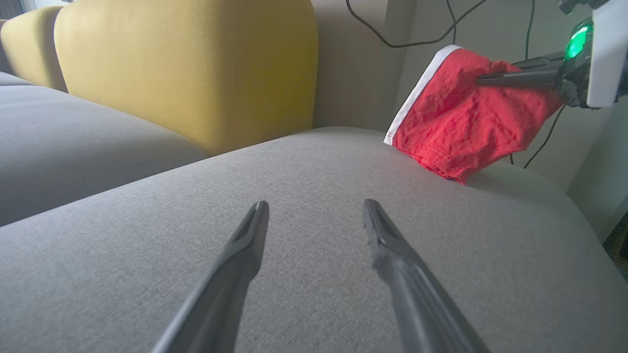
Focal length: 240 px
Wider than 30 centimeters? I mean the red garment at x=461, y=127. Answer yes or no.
No.
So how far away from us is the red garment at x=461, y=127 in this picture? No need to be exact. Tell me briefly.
Looks like 30 centimeters.
